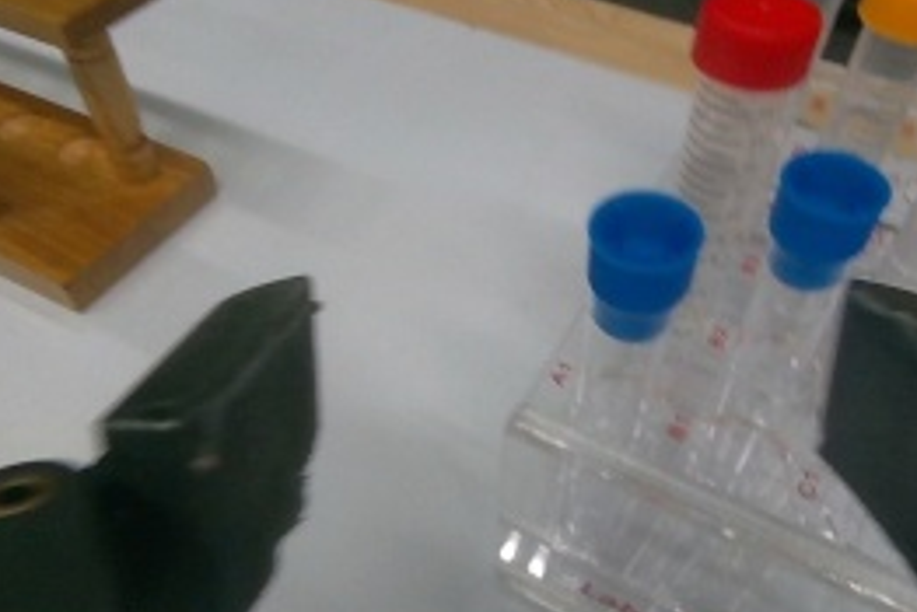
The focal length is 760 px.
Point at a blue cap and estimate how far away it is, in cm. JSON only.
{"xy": [642, 222], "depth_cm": 11.2}
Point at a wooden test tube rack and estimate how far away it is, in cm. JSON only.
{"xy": [29, 183], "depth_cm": 26.1}
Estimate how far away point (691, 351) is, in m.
0.156
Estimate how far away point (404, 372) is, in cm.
23.2
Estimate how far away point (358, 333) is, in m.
0.241
